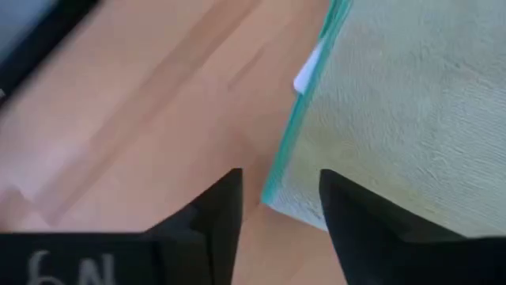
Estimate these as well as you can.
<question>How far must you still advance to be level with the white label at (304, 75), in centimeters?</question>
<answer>8.1 cm from the fingertips.</answer>
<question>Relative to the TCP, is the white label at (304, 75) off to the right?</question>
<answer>yes</answer>
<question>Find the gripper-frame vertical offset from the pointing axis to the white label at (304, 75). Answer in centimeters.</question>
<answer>It's 3.7 cm up.</answer>
